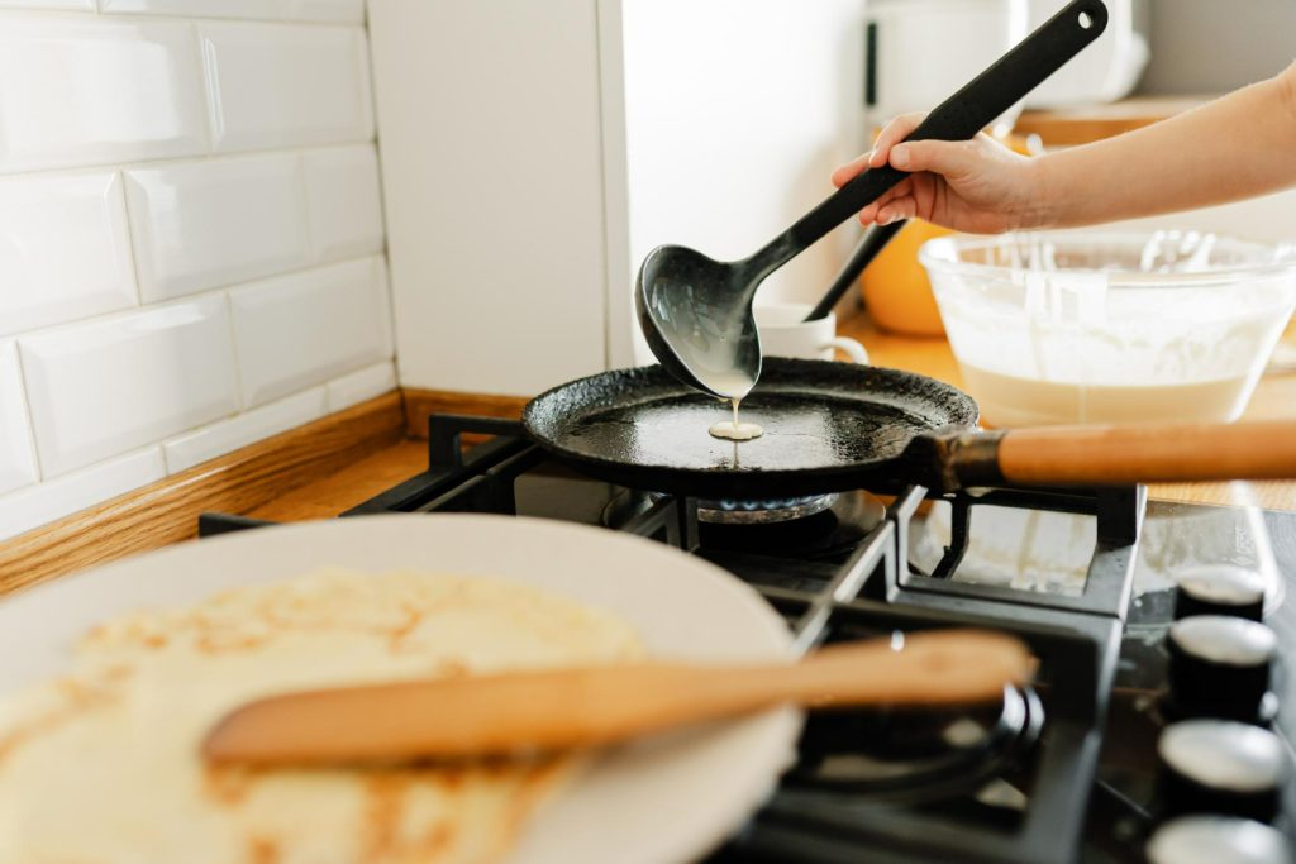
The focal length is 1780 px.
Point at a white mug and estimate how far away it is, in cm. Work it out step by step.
Pixel: (801, 333)
Edges: (756, 320), (867, 354)
Span in the image = √((867 − 756)² + (354 − 320)²) = 116 px
Real span ≈ 7.9 cm
Distance = focal length × real span / span in the image = 1780 × 7.9 / 116 = 121.2 cm
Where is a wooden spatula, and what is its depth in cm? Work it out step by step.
Pixel: (605, 701)
Edges: (204, 746), (1027, 662)
Span in the image = √((1027 − 204)² + (746 − 662)²) = 827 px
Real span ≈ 31.0 cm
Distance = focal length × real span / span in the image = 1780 × 31.0 / 827 = 66.7 cm
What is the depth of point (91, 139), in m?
0.984
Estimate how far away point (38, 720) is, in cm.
71.0
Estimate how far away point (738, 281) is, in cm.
109.7
